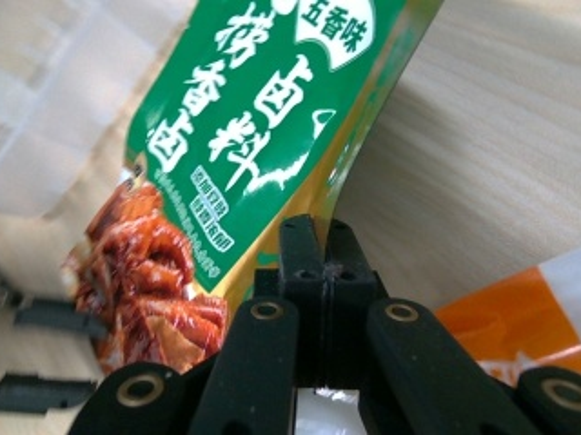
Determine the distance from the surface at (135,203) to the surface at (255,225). I get 0.083 meters.
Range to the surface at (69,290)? Estimated at 0.212 meters.
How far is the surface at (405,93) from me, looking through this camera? Around 0.166 meters.
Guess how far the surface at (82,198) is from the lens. That's 0.240 meters.
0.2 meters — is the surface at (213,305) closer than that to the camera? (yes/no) yes
